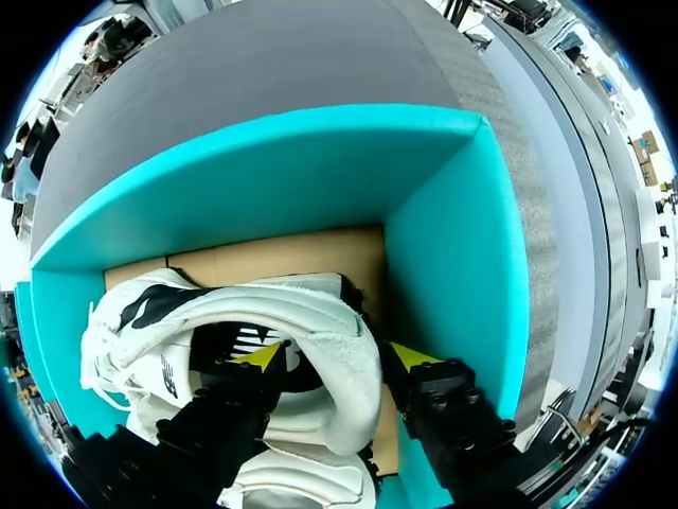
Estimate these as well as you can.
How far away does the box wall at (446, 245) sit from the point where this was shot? 3.1 in
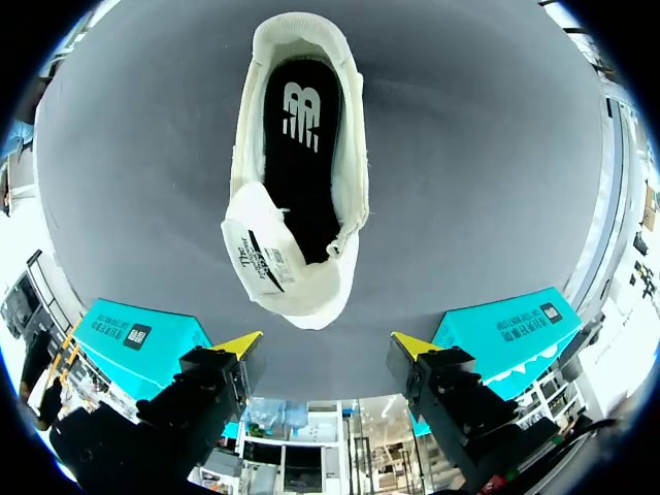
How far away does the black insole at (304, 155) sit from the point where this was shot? 6.5 in
